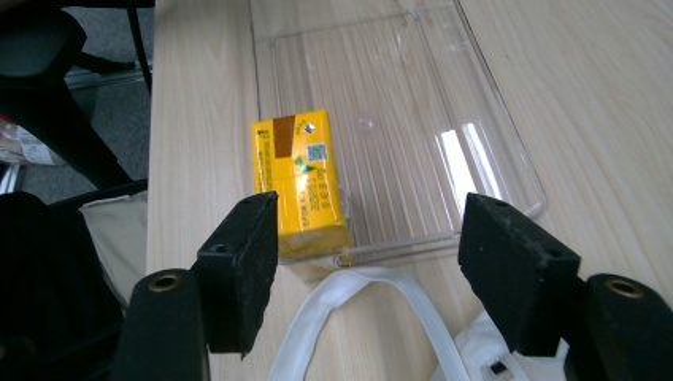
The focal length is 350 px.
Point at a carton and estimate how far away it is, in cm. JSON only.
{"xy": [303, 181], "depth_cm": 16.1}
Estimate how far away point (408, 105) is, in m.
0.311
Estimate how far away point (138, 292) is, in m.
0.062
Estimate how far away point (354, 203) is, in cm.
27.8
